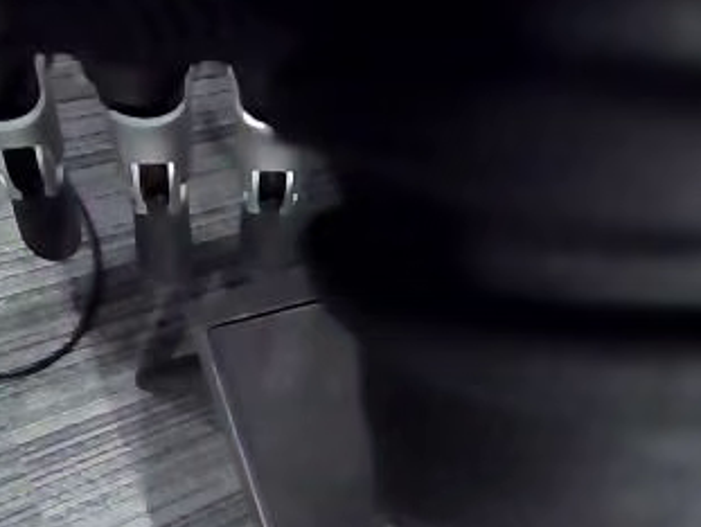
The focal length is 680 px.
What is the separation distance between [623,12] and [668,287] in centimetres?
1.8

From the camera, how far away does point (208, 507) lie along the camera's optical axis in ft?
2.000

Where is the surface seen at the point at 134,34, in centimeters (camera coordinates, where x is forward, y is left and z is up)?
(8.3, 2.6, 2.7)

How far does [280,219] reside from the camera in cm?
15.7

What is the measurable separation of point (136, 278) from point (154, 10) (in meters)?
0.561

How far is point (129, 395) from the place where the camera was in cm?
58.5

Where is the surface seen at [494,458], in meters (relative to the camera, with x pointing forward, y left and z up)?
(0.055, -0.012, -0.016)

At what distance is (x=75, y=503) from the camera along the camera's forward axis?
54.0 centimetres

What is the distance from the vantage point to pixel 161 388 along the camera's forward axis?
0.603 m

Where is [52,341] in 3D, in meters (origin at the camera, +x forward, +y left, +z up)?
(0.554, 0.255, -0.065)

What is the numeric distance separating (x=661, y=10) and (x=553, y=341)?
0.072 ft

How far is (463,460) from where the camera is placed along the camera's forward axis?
5.6 centimetres

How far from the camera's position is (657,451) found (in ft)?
0.176

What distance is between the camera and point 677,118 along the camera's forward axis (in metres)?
0.050

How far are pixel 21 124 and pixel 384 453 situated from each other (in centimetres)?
10.5

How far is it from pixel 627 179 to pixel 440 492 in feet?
0.092

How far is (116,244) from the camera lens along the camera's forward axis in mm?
603

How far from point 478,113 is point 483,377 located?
0.065 feet
